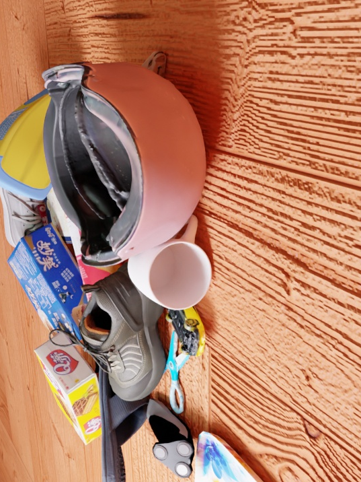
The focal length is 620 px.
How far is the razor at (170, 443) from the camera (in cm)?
88.0
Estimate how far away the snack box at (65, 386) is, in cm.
111.2
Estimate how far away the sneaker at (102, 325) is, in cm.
85.7
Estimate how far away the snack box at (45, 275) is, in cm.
112.6
